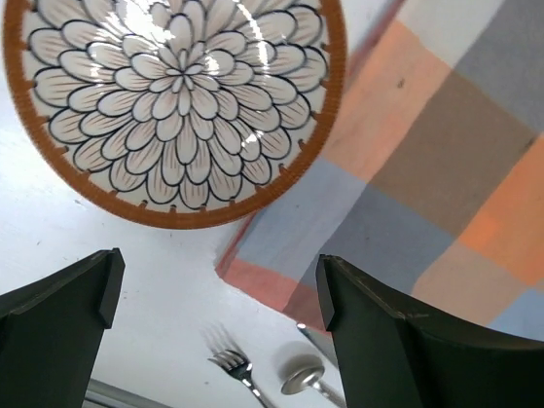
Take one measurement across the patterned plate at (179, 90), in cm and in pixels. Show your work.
Real size ≈ 20.0 cm
Edge pixels: (15, 105), (338, 105)
Size in pixels = 338 − 15 = 323 px
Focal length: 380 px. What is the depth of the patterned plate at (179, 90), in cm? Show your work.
Depth = focal length × real size ÷ size in pixels = 380 × 20.0 ÷ 323 = 23.5 cm
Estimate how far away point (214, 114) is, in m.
0.269
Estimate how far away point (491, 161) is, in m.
0.309
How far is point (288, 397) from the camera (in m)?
0.403
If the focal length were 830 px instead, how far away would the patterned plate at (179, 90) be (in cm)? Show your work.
Depth = focal length × real size ÷ size in pixels = 830 × 20.0 ÷ 323 = 51.4 cm
